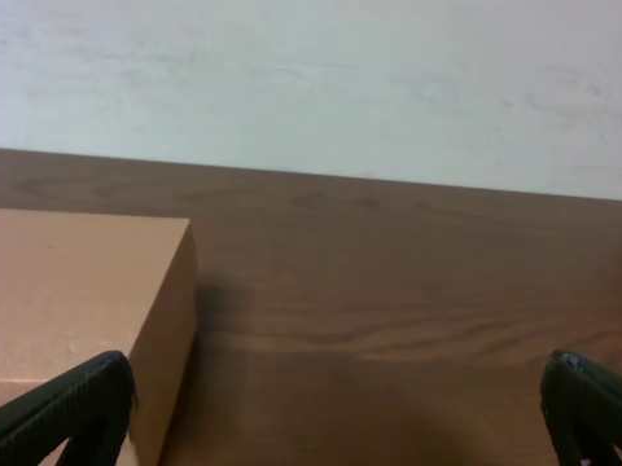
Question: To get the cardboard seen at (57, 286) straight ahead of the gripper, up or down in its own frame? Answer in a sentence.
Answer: To aim directly at the cardboard seen at (57, 286), the end effector must shift, in its own frame, down.

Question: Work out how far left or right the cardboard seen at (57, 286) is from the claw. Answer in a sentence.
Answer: The off-center distance of the cardboard seen at (57, 286) from the gripper centerline is 14cm left.

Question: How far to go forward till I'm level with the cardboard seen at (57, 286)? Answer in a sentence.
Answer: The approach-axis offset between the TCP and the cardboard seen at (57, 286) is 10cm.

